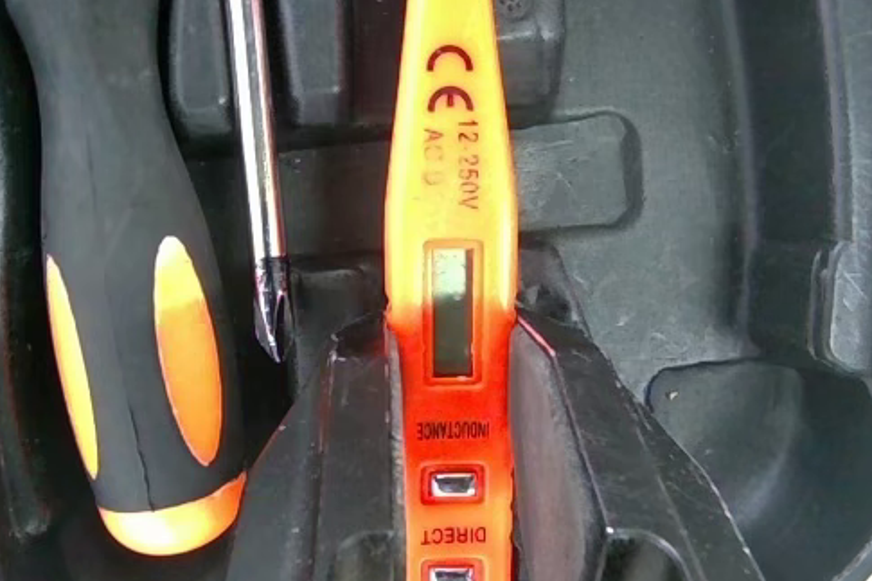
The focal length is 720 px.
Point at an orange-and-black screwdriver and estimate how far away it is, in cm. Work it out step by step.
Location: (139, 369)
Edge pixels: (42, 220), (196, 195)
Size in the image = √((196 - 42)² + (220 - 195)²) = 156 px
True size ≈ 2.0 cm
Distance = focal length · true size / size in the image = 720 · 2.0 / 156 = 9.2 cm
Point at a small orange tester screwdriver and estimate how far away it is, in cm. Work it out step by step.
Location: (444, 186)
Edge pixels: (383, 242), (518, 242)
Size in the image = 518 - 383 = 135 px
True size ≈ 1.7 cm
Distance = focal length · true size / size in the image = 720 · 1.7 / 135 = 9.1 cm
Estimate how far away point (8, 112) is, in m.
0.094
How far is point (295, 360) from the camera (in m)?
0.108
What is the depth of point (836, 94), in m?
0.103
